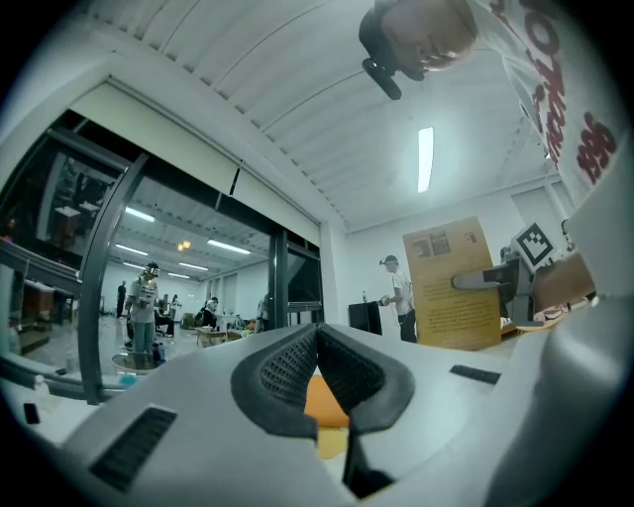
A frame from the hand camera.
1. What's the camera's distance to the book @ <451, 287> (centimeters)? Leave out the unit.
20.4
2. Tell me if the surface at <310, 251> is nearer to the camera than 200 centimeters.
no
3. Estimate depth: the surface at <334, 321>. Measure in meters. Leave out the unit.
2.273
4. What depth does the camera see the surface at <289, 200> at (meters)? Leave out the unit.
2.208
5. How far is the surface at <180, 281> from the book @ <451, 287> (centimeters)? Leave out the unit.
679.9
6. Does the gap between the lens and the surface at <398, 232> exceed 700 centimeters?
no
